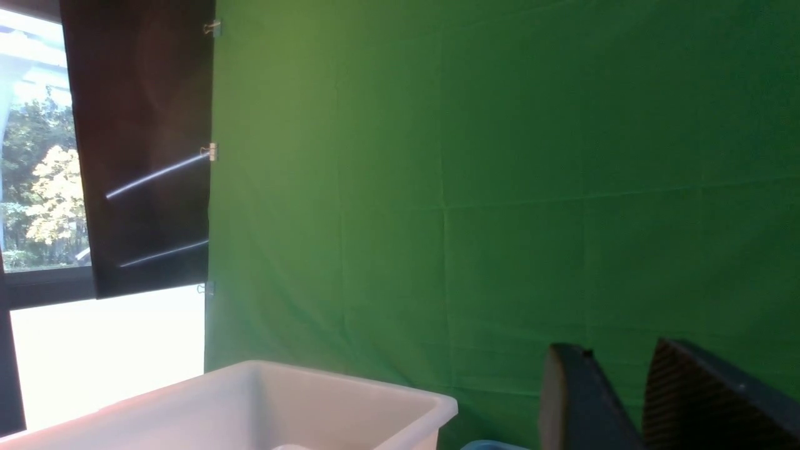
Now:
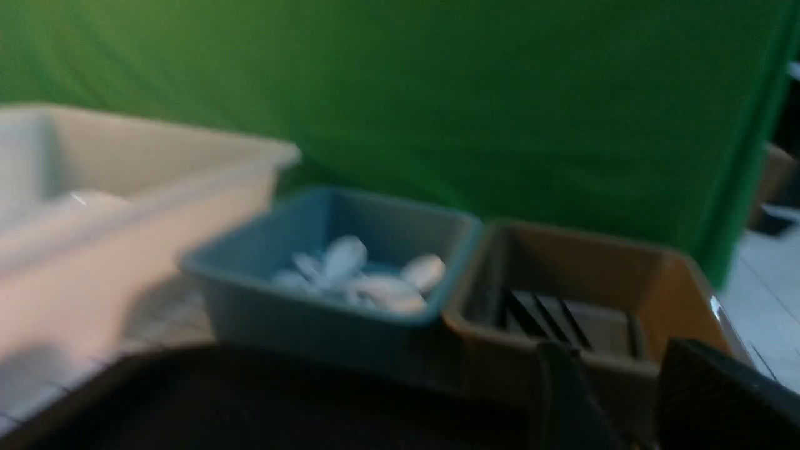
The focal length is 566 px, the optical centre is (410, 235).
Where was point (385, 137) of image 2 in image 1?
[533, 393]
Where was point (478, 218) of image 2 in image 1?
out of view
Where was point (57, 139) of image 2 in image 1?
[261, 391]
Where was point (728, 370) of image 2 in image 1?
on the gripper
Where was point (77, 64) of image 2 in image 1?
[281, 329]
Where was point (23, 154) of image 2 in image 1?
[236, 407]
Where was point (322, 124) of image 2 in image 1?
[475, 380]
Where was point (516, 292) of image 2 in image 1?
out of view
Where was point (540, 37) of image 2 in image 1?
[671, 305]
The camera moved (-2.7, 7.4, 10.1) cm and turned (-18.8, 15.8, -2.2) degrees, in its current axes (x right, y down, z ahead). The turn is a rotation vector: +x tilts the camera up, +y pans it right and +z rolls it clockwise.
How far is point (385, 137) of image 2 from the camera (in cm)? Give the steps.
Same point in image 1: (533, 393)
Lens distortion: small
Corrected for the turn = (533, 393) rotated by (18.8, -15.8, 2.2) degrees = (370, 202)
Shift in y = 202 − 137 = 65 px
Pixels from centre = 202 − 235 = -33 px
Depth = (focal length × move down − pixels from centre × move ahead) / shift = (566 × 7.4 − (-33) × 10.1) / 65 = (4188.4 − (-333.3)) / 65 = 4521.7 / 65 = 69.6 cm
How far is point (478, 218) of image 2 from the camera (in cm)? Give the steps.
Same point in image 1: out of view, so can't triangulate
Depth by eye ≈ 69.4 cm
